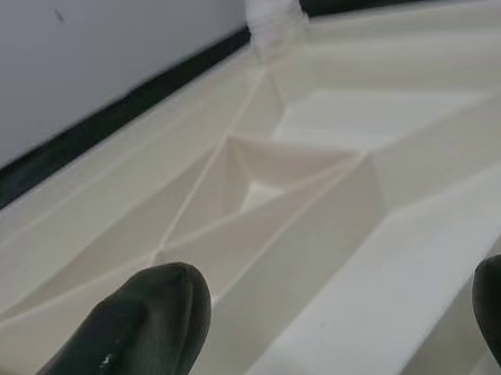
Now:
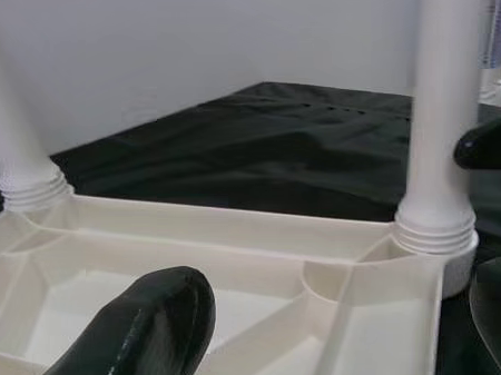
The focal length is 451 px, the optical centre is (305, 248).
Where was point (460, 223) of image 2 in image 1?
out of view
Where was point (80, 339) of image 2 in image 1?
on the gripper
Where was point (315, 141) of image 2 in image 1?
out of view
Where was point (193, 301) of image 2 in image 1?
on the gripper
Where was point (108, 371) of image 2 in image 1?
on the gripper
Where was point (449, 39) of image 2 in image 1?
out of view
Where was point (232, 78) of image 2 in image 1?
out of view
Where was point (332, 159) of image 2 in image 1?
out of view
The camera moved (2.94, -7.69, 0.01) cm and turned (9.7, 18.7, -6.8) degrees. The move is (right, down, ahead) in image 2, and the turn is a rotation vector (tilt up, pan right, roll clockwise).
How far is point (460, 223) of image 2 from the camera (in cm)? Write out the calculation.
Same point in image 1: out of view, so can't triangulate
Estimated depth ≈ 29.1 cm
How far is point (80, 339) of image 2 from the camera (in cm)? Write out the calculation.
Same point in image 1: it moves with the camera, so can't triangulate
Estimated depth ≈ 6.7 cm
